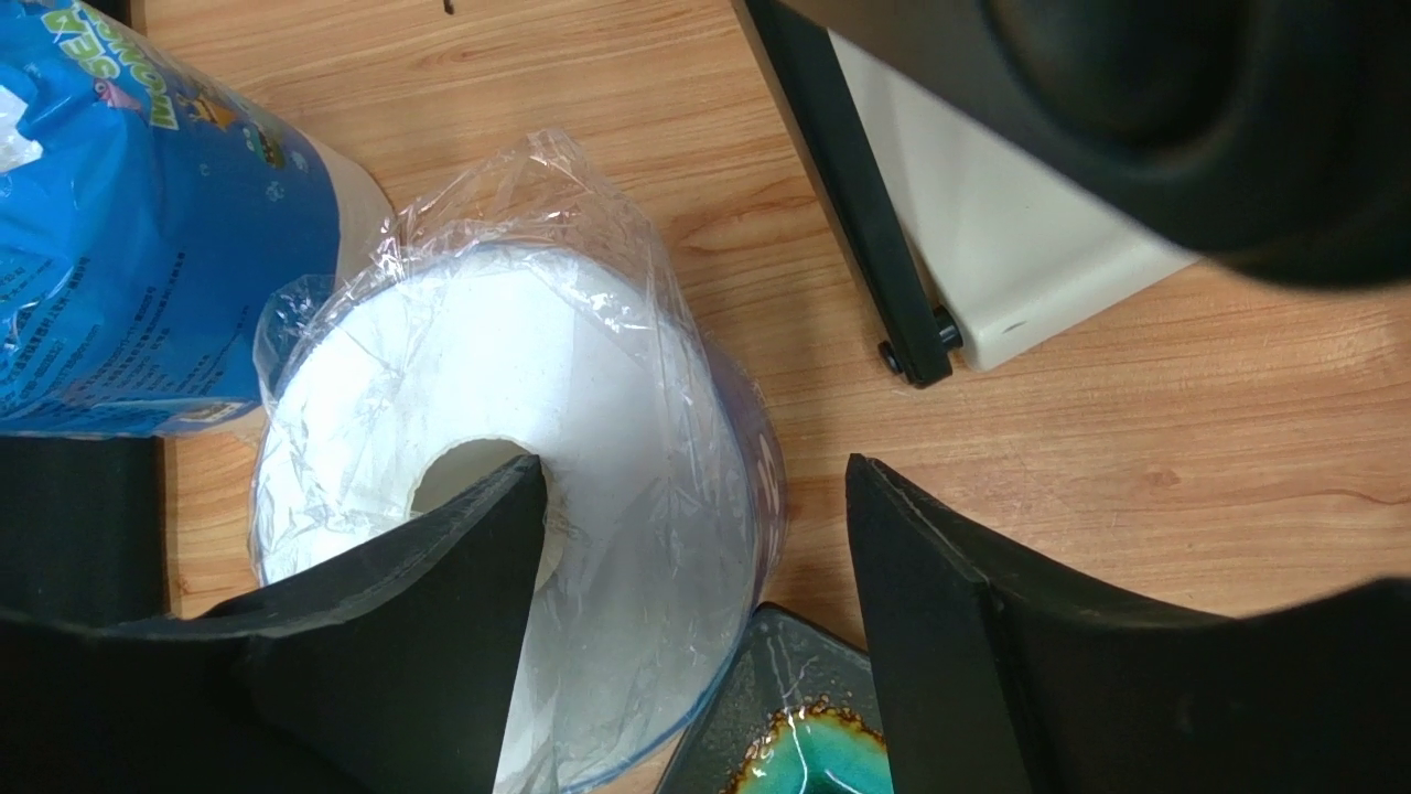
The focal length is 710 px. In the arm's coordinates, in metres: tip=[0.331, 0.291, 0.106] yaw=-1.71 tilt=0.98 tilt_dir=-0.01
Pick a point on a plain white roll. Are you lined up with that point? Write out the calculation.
Plain white roll: at (507, 351)
Spot straight below the gripper: (693, 476)
Gap right in the image ≈ -0.034 m
Gap up in the image ≈ 0.026 m
Image right, in the arm's axes = (cos(yaw), sin(yaw)) = (cos(-1.71), sin(-1.71)) = (-0.139, -0.990)
Image up, in the arm's axes = (-sin(yaw), cos(yaw)) = (0.990, -0.139)
Move = gap right · image right + gap up · image up = -0.034 · (-0.139, -0.990) + 0.026 · (0.990, -0.139) = (0.030, 0.030) m
New position = tip + move = (0.331, 0.291) + (0.030, 0.030) = (0.361, 0.321) m
Length of the move = √(0.030² + 0.030²) = 0.042 m
Lined up (within 0.02 m)? 0.042 ≥ 0.02, so no
